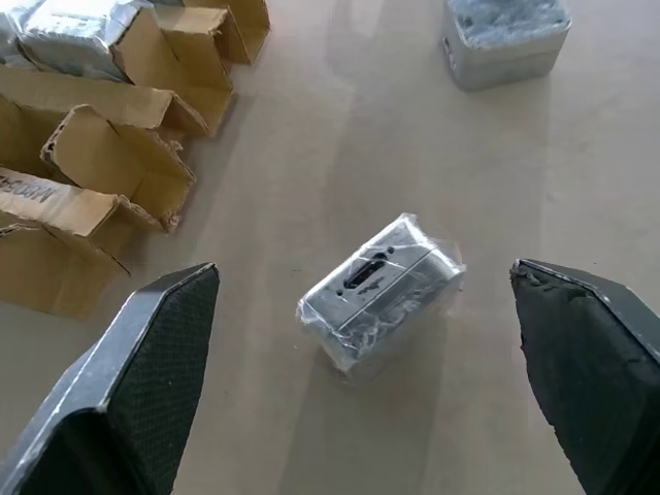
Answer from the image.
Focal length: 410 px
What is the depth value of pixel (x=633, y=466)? 2.4 inches
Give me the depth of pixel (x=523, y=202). 6.4 inches
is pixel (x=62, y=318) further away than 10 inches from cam Nope
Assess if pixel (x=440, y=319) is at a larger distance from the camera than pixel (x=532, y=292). Yep
